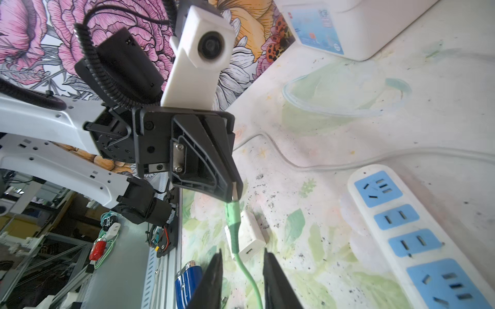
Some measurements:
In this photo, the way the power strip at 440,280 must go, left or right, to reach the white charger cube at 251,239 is left.
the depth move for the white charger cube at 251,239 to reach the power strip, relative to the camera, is closer
